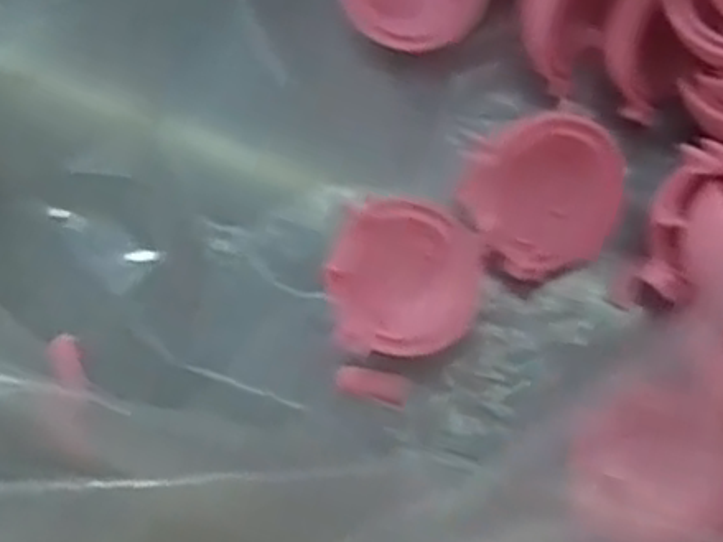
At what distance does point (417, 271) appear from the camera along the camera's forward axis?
0.21 metres

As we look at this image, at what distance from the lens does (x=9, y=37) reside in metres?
0.20

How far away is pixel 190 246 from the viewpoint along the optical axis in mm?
216

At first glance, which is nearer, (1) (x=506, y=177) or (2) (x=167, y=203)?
(1) (x=506, y=177)

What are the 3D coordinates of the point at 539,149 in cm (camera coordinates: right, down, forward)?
(3.3, -2.2, 19.2)

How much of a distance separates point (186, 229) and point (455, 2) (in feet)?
0.24

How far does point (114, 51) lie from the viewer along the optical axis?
0.687 feet

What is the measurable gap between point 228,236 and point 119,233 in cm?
2.1

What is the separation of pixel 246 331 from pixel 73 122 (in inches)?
2.12

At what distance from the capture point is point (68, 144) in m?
0.21

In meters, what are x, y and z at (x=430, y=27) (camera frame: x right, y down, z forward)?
(0.014, -0.050, 0.214)

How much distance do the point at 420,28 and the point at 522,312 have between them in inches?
2.42

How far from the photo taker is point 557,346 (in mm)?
211

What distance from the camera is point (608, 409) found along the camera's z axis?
20.3 cm

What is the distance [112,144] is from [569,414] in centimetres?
10.4

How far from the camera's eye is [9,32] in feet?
0.67

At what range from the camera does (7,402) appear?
8.13 inches

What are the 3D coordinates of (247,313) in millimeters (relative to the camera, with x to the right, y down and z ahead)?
(-23, 8, 216)
